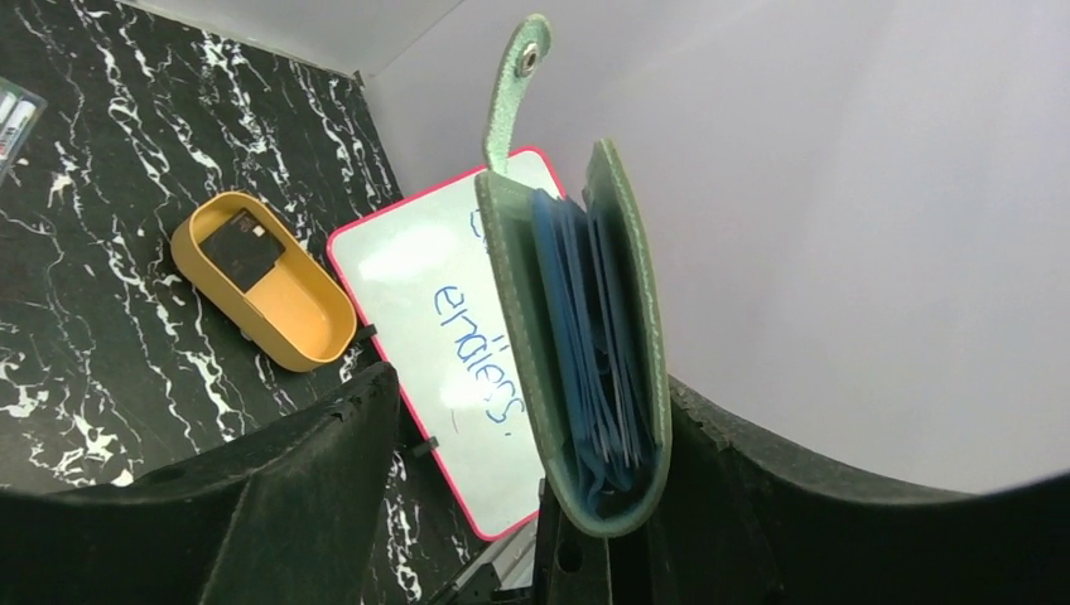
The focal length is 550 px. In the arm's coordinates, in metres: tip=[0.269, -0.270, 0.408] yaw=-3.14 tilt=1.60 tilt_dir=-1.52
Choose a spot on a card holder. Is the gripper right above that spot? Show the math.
Card holder: pixel (573, 342)
Spot straight below the gripper: left of the picture
Gap right in the picture ≈ -0.026 m (as if seen from straight overhead; perspective puts the point's pixel right of the landing spot)
Gap up in the picture ≈ -0.022 m
Picture right, in the arm's axes = (cos(yaw), sin(yaw)) = (cos(-3.14), sin(-3.14)) = (-1.000, -0.002)
Picture up, in the arm's axes = (-sin(yaw), cos(yaw)) = (0.002, -1.000)
Move = gap right × picture right + gap up × picture up = -0.026 × (-1.000, -0.002) + (-0.022) × (0.002, -1.000) = (0.026, 0.022) m
New position = tip + move = (0.269, -0.270) + (0.026, 0.022) = (0.295, -0.248) m
Distance to move = √(0.026² + 0.022²) = 0.034 m
Lined up (within 0.02 m)? 0.034 ≥ 0.02, so no
